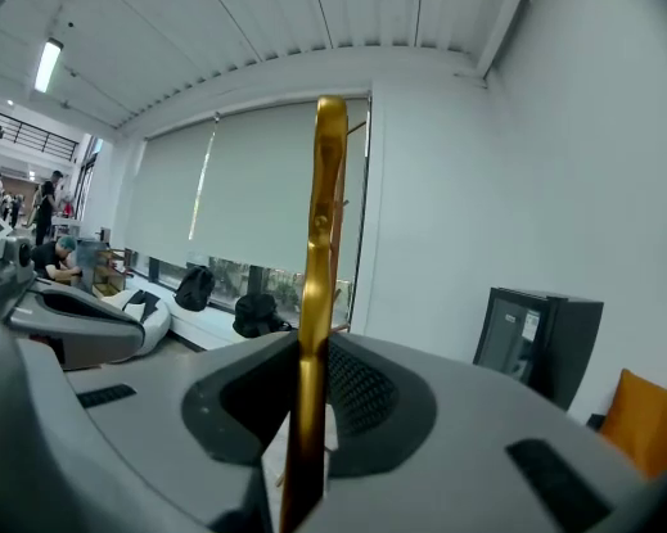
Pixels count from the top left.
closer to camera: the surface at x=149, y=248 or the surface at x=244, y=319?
The surface at x=244, y=319.
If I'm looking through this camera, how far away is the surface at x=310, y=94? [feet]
4.6 feet.
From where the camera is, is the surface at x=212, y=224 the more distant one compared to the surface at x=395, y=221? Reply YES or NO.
YES.
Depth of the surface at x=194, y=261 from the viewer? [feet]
5.8 feet.
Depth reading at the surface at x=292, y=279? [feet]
5.6 feet.
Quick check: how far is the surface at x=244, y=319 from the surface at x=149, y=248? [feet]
6.5 feet.
